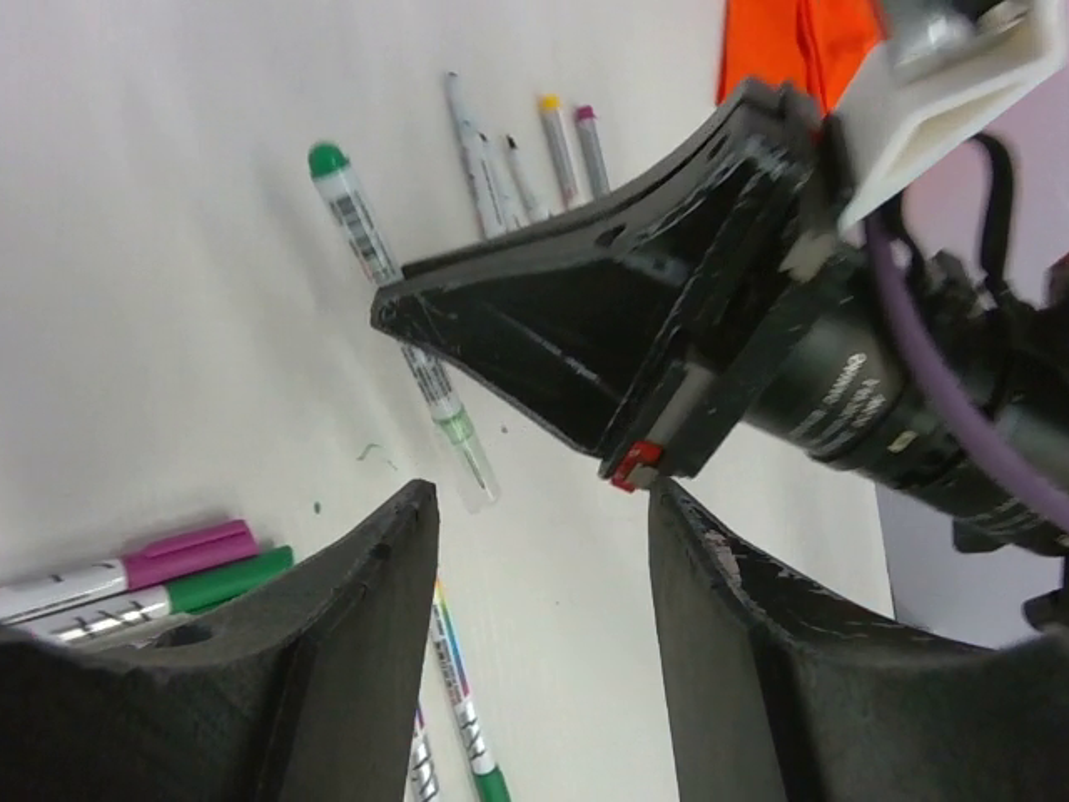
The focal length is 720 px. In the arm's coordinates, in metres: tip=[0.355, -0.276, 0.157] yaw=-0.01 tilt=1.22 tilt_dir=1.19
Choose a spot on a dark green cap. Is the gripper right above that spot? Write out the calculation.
Dark green cap: pixel (197, 592)
Going straight down, the gripper lands at: (251, 512)
Error right in the picture ≈ -0.019 m
Error up in the picture ≈ -0.025 m
Picture right, in the arm's axes = (cos(yaw), sin(yaw)) = (cos(-0.01), sin(-0.01)) = (1.000, -0.010)
Picture up, in the arm's axes = (-sin(yaw), cos(yaw)) = (0.010, 1.000)
Move = error right · picture right + error up · picture up = -0.019 · (1.000, -0.010) + (-0.025) · (0.010, 1.000) = (-0.019, -0.025) m
Target = tip + move = (0.355, -0.276) + (-0.019, -0.025) = (0.336, -0.301) m
Distance to move = √((-0.019)² + (-0.025)²) = 0.031 m
Lined up (within 0.02 m)? 0.031 ≥ 0.02, so no
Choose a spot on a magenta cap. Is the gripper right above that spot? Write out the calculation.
Magenta cap: pixel (222, 543)
Going straight down, the gripper lands at: (251, 512)
Error right in the picture ≈ -0.013 m
Error up in the picture ≈ -0.010 m
Picture right, in the arm's axes = (cos(yaw), sin(yaw)) = (cos(-0.01), sin(-0.01)) = (1.000, -0.010)
Picture up, in the arm's axes = (-sin(yaw), cos(yaw)) = (0.010, 1.000)
Move = error right · picture right + error up · picture up = -0.013 · (1.000, -0.010) + (-0.010) · (0.010, 1.000) = (-0.013, -0.010) m
Target = tip + move = (0.355, -0.276) + (-0.013, -0.010) = (0.342, -0.286) m
Distance to move = √((-0.013)² + (-0.010)²) = 0.016 m
Lined up (within 0.02 m)? 0.016 < 0.02, so yes
